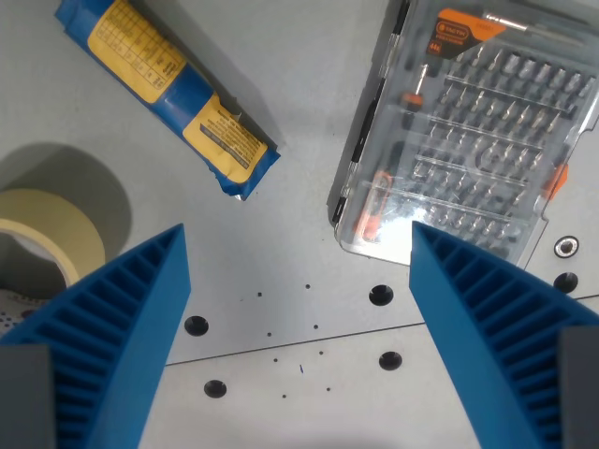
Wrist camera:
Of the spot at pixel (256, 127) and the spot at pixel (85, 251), the spot at pixel (256, 127) is lower.
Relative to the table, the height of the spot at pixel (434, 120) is 1.7 centimetres.
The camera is 35.9 centimetres above the table.
